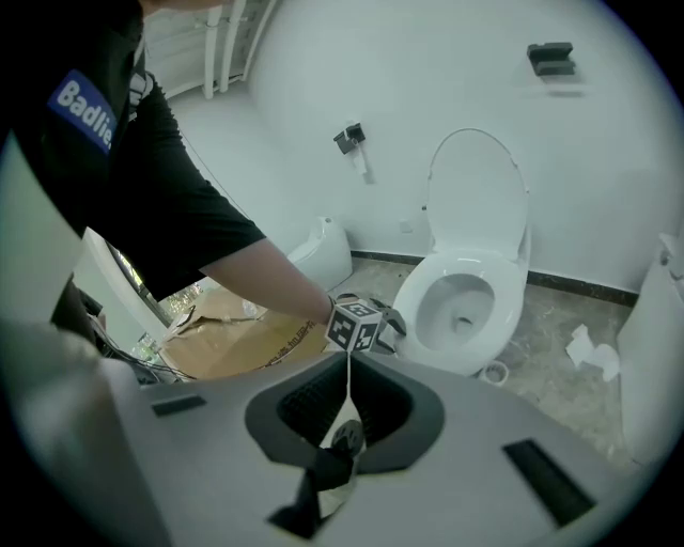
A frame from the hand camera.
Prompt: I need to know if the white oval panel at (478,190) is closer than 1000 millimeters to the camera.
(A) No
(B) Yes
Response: B

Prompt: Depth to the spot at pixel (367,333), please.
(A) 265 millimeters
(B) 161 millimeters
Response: A

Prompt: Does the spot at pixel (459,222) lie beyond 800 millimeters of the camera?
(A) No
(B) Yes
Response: A

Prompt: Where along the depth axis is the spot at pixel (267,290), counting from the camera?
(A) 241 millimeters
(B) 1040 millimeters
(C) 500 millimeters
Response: A

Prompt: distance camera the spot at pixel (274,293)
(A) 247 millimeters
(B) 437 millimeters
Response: A

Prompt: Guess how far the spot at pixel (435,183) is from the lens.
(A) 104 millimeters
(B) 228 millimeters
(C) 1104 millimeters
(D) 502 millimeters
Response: D

